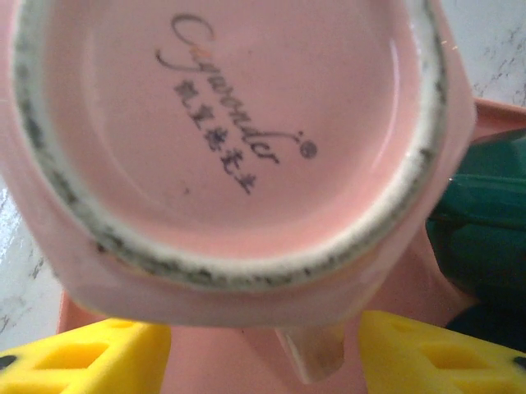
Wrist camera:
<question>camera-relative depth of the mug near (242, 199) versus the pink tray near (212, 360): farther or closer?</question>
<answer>closer</answer>
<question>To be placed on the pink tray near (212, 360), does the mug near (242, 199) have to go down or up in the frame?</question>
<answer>down</answer>
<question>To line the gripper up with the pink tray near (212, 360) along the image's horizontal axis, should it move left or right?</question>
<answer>left</answer>
